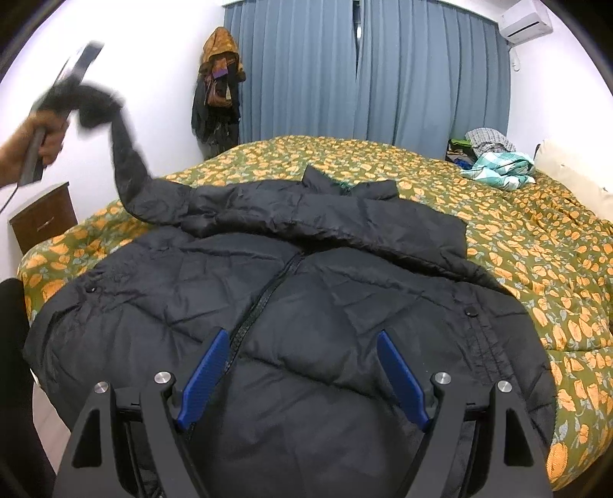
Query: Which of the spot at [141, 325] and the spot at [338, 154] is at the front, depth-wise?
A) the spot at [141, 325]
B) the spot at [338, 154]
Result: A) the spot at [141, 325]
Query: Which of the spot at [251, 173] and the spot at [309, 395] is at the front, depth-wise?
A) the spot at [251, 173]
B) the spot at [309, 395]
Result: B) the spot at [309, 395]
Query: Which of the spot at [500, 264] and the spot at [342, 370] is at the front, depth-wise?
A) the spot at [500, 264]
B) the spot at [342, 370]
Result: B) the spot at [342, 370]
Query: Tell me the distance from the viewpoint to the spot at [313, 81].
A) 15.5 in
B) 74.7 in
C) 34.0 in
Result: B) 74.7 in
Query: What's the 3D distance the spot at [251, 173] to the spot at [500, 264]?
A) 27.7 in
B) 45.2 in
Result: A) 27.7 in
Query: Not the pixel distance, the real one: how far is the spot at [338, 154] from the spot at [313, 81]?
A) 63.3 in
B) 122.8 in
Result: A) 63.3 in
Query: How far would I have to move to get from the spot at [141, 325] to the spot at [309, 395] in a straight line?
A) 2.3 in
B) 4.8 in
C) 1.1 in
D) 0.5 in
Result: B) 4.8 in
